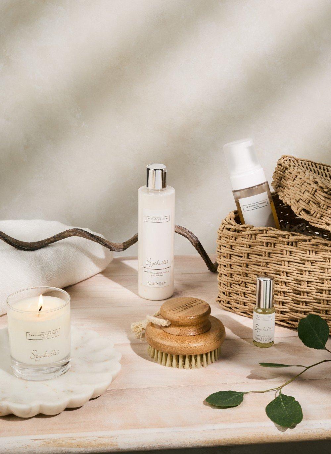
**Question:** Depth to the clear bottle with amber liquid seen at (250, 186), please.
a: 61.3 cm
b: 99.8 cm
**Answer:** b

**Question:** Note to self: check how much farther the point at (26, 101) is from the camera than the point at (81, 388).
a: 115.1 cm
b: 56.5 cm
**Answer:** b

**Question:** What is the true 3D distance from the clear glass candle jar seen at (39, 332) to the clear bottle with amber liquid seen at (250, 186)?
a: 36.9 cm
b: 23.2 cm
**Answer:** a

